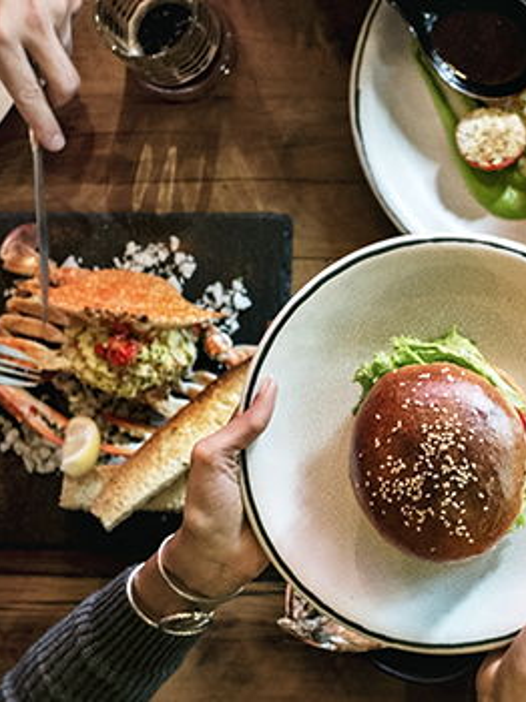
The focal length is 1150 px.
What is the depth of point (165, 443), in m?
2.04
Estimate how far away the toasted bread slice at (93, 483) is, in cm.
209.0
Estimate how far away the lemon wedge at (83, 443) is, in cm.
206.1
